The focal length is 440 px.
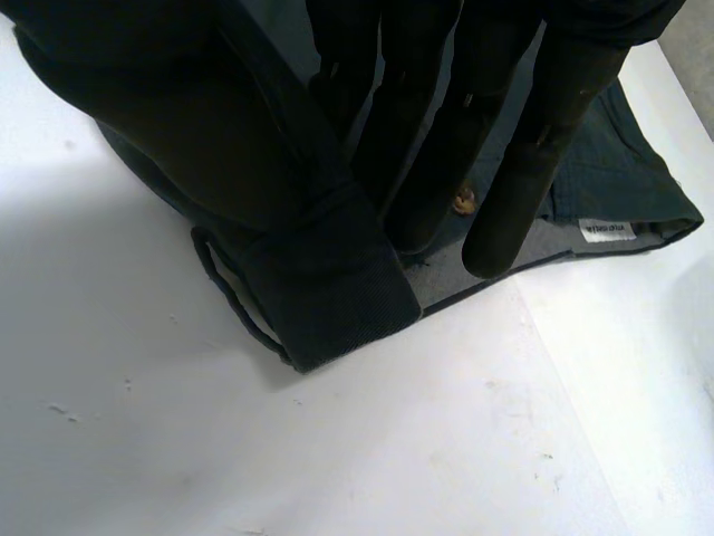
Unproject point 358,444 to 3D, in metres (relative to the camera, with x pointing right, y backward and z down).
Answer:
(0.002, -0.158, 0.065)

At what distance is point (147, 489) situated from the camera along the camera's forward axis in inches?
4.77

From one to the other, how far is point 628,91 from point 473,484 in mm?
438

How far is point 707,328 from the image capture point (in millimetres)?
347

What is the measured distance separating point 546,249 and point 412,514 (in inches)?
6.57

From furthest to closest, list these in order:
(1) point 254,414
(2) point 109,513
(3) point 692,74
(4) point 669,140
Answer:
(3) point 692,74
(4) point 669,140
(1) point 254,414
(2) point 109,513

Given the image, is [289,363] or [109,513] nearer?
[109,513]

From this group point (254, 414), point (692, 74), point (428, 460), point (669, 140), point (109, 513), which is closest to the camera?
point (109, 513)

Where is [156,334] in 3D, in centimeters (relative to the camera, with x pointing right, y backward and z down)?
(-6.1, -13.5, 2.2)

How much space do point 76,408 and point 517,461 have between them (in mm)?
173

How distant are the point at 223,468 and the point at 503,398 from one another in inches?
5.07

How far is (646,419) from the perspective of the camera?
0.258 metres

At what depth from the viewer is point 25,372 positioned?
0.379 ft

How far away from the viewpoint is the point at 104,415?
0.399ft

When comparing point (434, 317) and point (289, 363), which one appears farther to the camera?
point (434, 317)

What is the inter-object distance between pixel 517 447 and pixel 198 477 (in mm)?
138

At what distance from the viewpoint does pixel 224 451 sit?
13.4 centimetres

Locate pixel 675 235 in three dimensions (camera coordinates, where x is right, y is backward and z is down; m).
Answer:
(0.260, -0.352, -0.024)

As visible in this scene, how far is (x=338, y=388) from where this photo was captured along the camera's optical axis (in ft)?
0.528

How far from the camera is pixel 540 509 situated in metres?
0.191

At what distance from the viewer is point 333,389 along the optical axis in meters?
0.160

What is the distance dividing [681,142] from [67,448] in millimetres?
609

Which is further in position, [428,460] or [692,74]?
[692,74]
